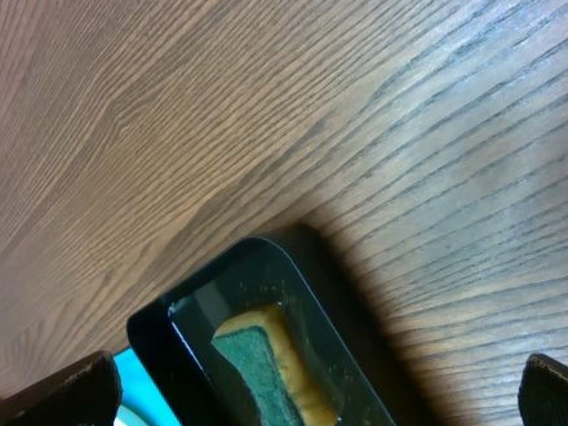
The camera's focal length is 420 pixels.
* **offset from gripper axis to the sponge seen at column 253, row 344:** left 4cm, then down 11cm
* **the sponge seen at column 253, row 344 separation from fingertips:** 19cm
